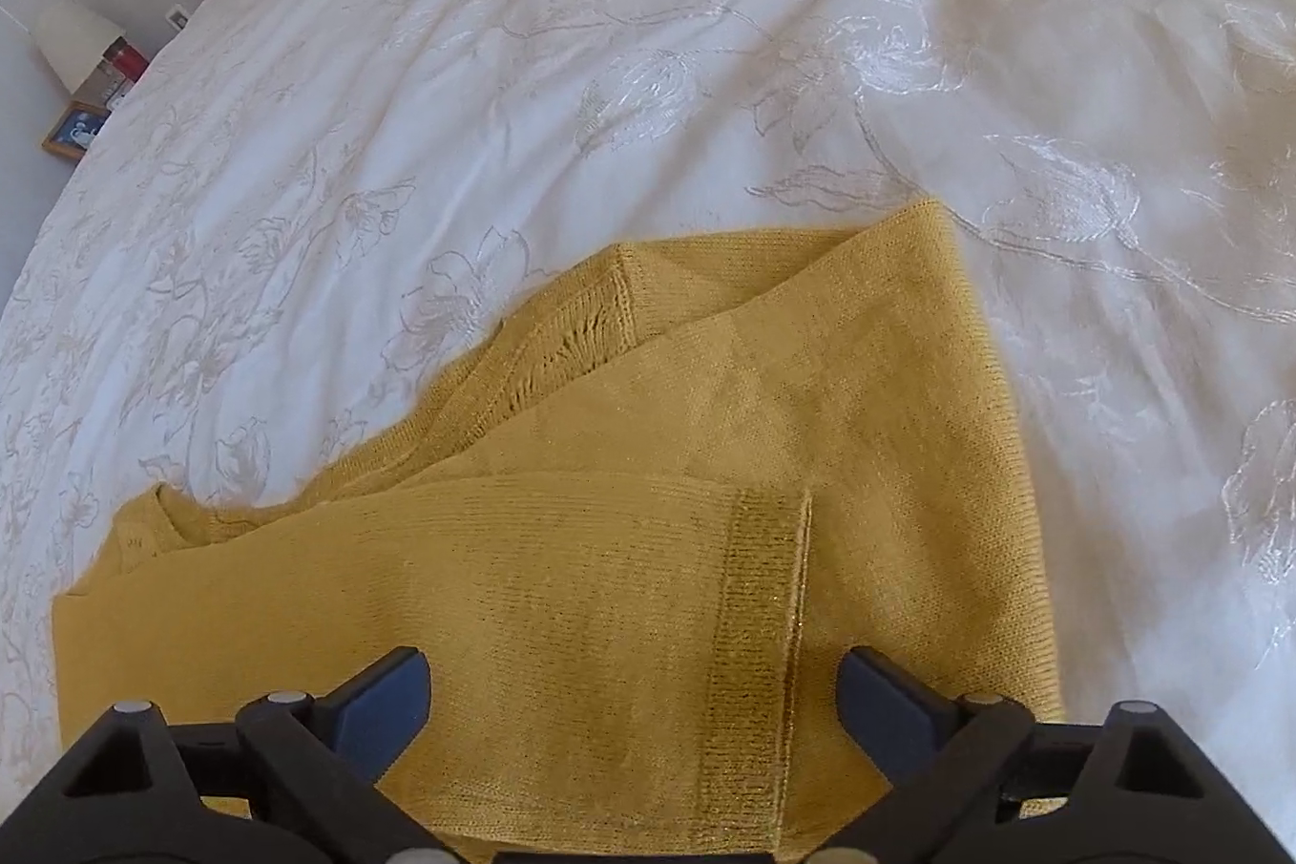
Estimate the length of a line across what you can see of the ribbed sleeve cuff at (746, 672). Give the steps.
True span ~ 1.8 cm
Edge pixels: (709, 669), (791, 676)
Apparent span = sqrt((791 - 709)**2 + (676 - 669)**2) = 82 px
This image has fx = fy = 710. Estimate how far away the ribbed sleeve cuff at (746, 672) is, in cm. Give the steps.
Distance = focal length * true span / apparent span = 710 * 1.8 / 82 = 15.6 cm
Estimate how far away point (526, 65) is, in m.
0.276
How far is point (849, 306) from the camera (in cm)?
16.4
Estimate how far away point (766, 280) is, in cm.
18.1
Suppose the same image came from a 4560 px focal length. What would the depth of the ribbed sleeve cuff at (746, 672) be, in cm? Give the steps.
Distance = focal length * true span / apparent span = 4560 * 1.8 / 82 = 100.1 cm
